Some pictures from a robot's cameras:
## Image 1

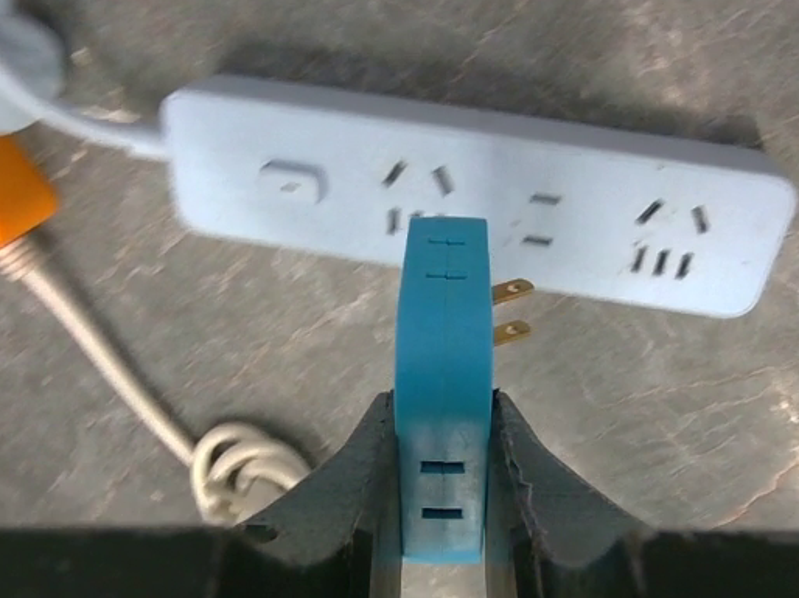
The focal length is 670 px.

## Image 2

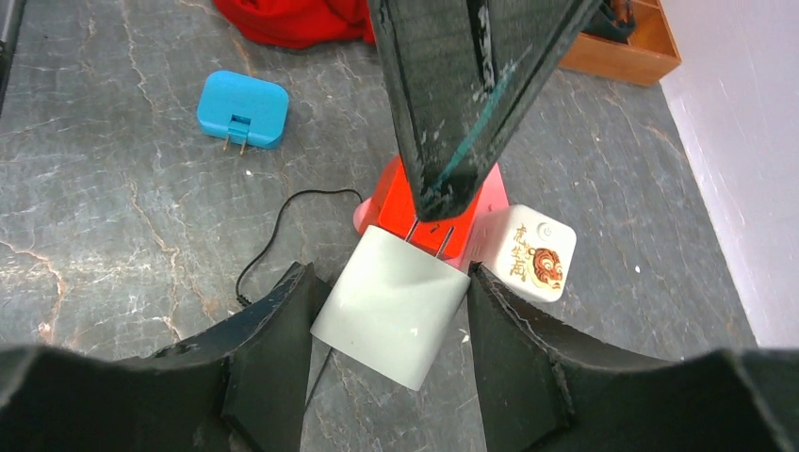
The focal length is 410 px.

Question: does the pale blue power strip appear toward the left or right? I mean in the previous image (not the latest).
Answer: right

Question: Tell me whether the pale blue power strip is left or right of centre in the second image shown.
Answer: left

